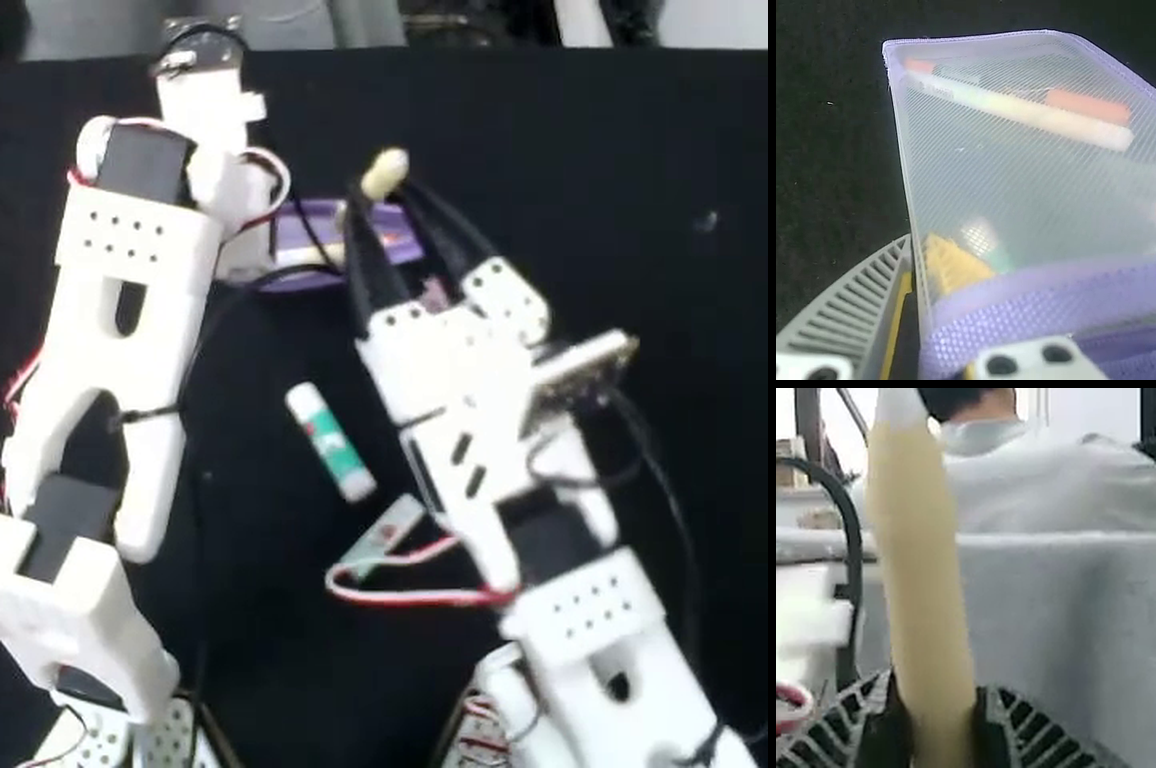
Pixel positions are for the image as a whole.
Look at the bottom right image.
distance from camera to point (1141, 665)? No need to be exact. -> About 565 millimeters.
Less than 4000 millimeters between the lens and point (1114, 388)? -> yes
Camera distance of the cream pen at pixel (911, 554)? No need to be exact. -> It's 113 millimeters away.
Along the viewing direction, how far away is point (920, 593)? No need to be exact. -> The camera is 116 millimeters from point (920, 593).
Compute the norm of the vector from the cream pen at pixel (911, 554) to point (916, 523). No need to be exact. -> It comes to 5 millimeters.
